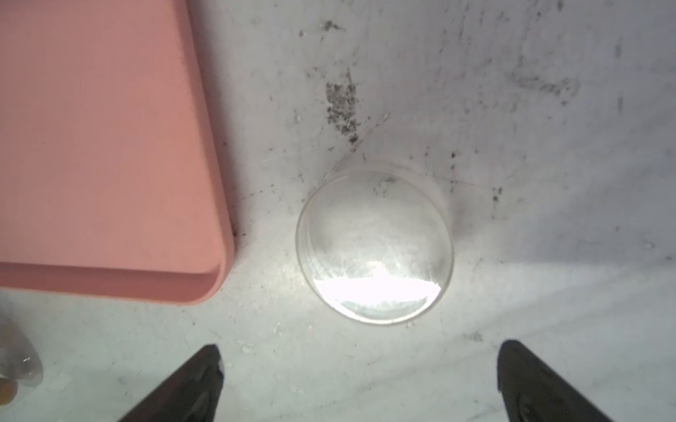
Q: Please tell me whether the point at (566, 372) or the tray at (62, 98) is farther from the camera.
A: tray at (62, 98)
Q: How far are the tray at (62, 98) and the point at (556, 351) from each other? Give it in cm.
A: 25.9
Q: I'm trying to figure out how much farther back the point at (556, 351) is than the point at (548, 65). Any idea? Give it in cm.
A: 3.2
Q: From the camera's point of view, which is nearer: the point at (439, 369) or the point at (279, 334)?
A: point at (439, 369)
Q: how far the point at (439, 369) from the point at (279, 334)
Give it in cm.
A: 8.6
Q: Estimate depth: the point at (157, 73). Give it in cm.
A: 13.1
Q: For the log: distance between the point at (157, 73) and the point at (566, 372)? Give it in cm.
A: 22.0
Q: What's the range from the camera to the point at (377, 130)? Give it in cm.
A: 11.7
